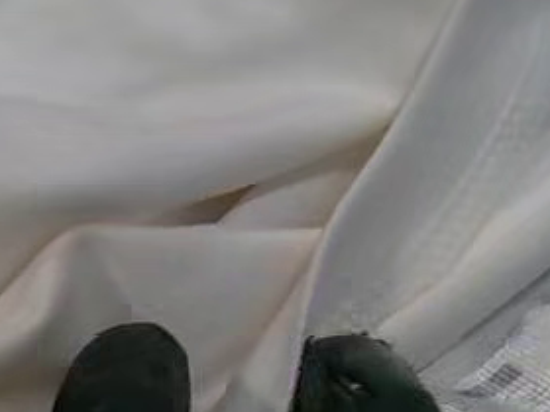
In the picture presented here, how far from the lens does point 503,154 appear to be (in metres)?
0.115

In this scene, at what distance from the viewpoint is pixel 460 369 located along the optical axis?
105 millimetres

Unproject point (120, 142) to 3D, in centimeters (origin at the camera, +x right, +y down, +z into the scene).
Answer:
(-2.1, -0.8, 10.8)

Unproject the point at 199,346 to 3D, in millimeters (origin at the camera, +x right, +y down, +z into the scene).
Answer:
(-10, 18, 100)

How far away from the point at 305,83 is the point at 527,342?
0.047 m

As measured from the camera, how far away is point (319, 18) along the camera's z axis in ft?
0.403

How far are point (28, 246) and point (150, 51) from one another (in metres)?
0.042

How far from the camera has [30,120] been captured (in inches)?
4.30

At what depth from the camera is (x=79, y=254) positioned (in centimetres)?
9.7

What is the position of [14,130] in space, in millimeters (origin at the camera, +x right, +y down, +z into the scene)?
(-36, -10, 106)

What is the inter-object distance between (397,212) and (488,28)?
30mm

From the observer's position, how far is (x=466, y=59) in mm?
116

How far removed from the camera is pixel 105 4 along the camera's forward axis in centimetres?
13.3

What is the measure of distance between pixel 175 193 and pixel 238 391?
0.093 ft

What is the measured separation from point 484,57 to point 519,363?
0.043m

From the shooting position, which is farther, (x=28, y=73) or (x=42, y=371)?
(x=28, y=73)

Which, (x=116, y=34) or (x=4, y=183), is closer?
(x=4, y=183)

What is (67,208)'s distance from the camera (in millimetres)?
99

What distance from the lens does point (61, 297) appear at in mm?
94
